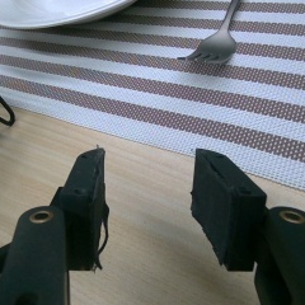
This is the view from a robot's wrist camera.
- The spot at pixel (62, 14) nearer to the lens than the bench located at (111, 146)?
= no
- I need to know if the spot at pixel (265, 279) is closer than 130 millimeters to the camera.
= yes
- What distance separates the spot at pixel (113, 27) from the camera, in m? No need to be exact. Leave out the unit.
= 0.23
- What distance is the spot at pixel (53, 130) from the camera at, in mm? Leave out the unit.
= 178
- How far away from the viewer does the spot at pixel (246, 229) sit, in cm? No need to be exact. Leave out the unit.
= 7
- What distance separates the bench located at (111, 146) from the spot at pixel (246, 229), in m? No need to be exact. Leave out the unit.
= 0.10
